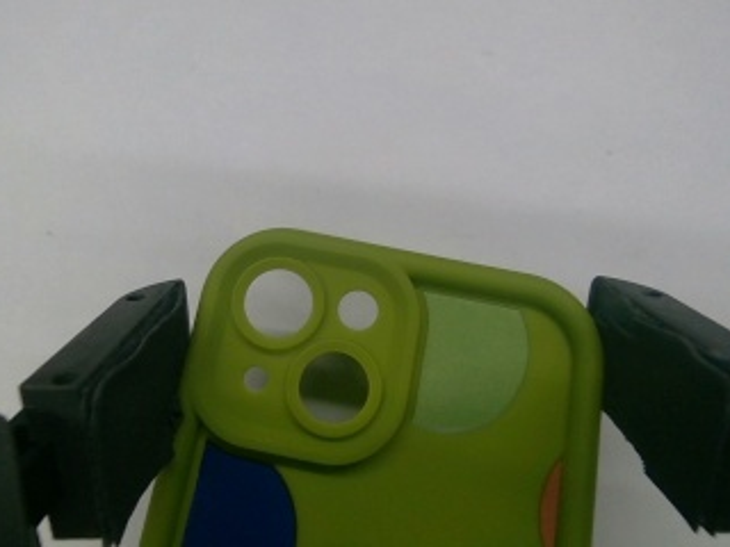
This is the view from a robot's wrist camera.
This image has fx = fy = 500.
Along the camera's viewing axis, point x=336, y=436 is 7.6 centimeters out.
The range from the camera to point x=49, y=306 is 12.7 centimeters.
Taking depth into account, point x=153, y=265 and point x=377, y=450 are 8.6 centimeters apart.
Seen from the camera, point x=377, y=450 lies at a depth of 7.7 centimeters.
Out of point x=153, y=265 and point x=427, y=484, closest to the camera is point x=427, y=484.
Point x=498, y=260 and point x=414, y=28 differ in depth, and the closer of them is point x=498, y=260.
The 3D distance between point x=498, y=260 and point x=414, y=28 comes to 8.8 centimeters.
